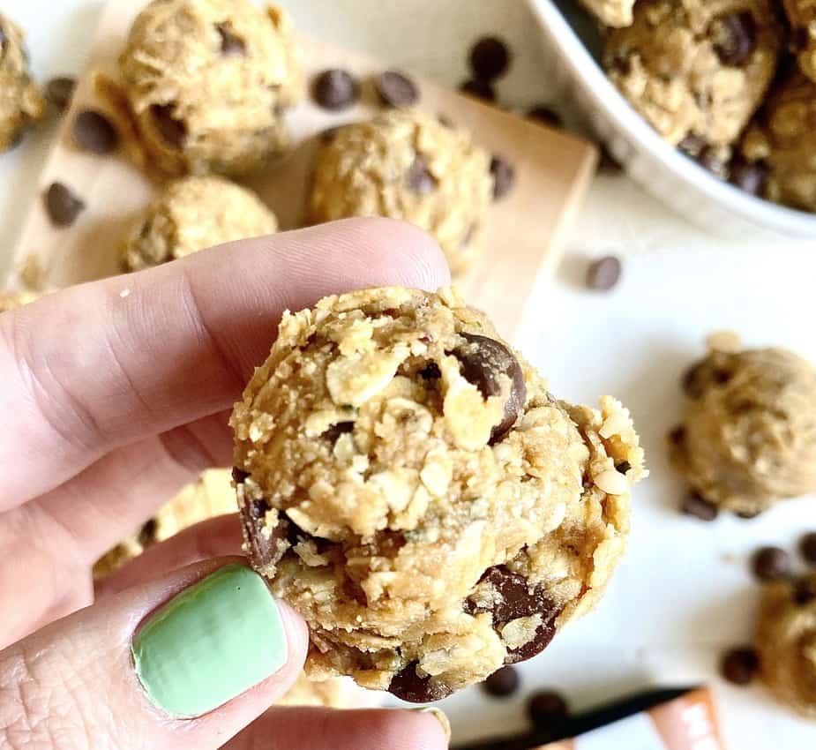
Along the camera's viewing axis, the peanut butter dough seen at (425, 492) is 12.7 cm out.
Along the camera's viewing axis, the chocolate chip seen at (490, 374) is 13.1 cm out.
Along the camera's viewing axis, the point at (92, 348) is 17.2 cm out.
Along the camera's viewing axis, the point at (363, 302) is 13.9 cm out.
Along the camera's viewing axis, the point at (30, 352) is 17.2 cm out.
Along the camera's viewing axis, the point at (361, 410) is 12.9 cm out.
